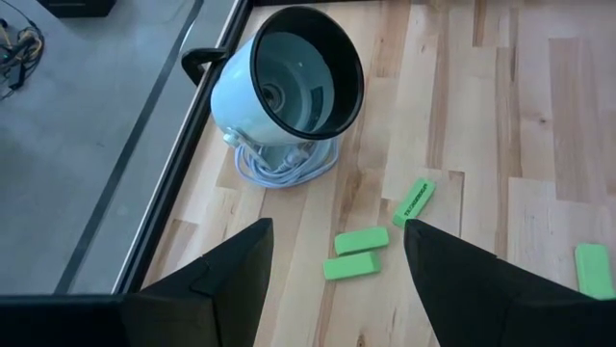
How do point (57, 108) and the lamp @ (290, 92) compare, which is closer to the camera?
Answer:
The lamp @ (290, 92) is closest.
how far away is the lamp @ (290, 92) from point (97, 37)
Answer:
Close to 100 inches.
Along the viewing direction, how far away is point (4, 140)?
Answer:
79 inches.
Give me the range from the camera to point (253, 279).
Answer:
Around 3 inches.
